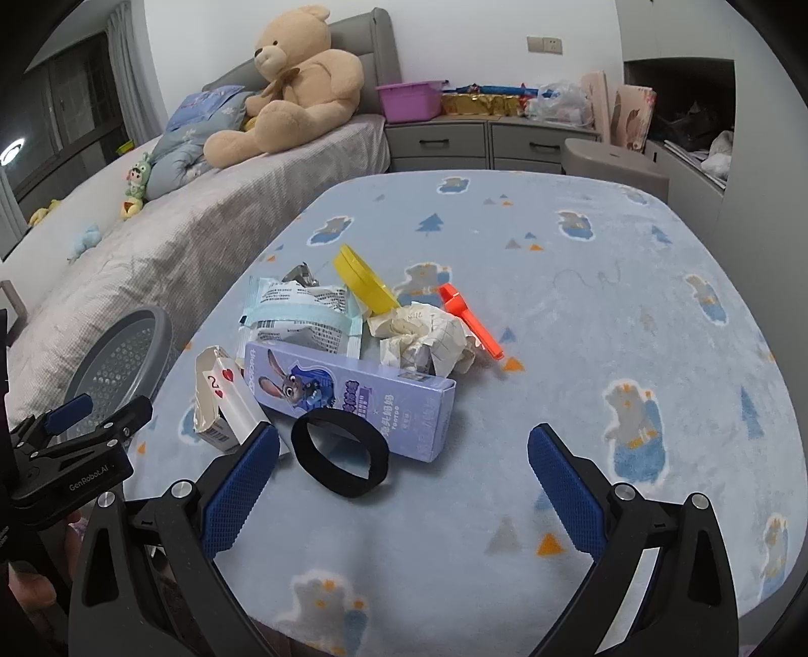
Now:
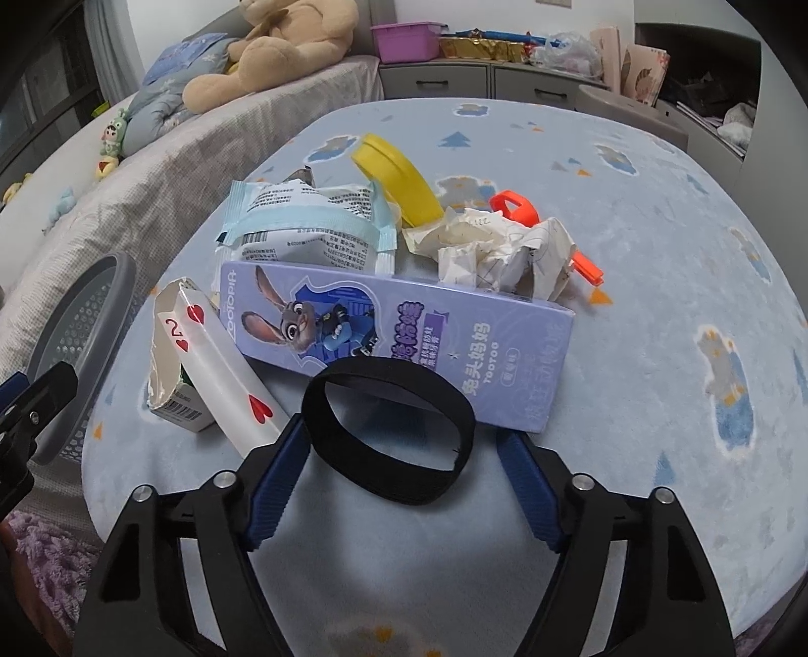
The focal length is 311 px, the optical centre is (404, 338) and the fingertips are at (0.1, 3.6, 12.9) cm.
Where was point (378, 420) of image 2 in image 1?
[340, 447]
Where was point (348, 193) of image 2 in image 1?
[329, 292]
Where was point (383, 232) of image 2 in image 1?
[354, 321]
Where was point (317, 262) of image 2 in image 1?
[307, 344]
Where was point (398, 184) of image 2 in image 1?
[362, 289]
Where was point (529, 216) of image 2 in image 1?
[457, 306]
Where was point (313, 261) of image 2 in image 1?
[305, 343]
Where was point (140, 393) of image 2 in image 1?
[179, 423]
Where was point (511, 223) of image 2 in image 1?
[439, 314]
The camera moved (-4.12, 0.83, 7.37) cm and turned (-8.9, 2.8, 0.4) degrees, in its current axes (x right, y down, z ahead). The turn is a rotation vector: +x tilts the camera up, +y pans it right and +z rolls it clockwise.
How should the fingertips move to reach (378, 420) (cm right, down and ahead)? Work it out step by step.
In image 1: (340, 447)
Lens distortion: too large to triangulate
Depth: about 12.9 cm
Right of the camera = (x - centre x) * depth / focal length = (378 - 404) * 12.9 / 311 = -1.1 cm
Down from the camera = (y - centre y) * depth / focal length = (420 - 338) * 12.9 / 311 = 3.4 cm
From the fingertips = (right, down, depth) - fingertips = (-1.1, 3.4, 12.9) - (0.1, 3.6, 12.9) = (-1.2, -0.2, 0.0) cm
Would the fingertips close on that exact spot? yes
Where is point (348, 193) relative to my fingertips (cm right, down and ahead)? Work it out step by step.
In image 1: (329, 292)
Lens distortion: too large to triangulate
Depth: about 16.5 cm
Right of the camera: about -3.3 cm
Down from the camera: about -8.5 cm
From the fingertips = (right, down, depth) - fingertips = (-3.3, -8.5, 16.5) - (0.1, 3.6, 12.9) = (-3.4, -12.1, 3.6) cm
Would the fingertips close on that exact spot? no
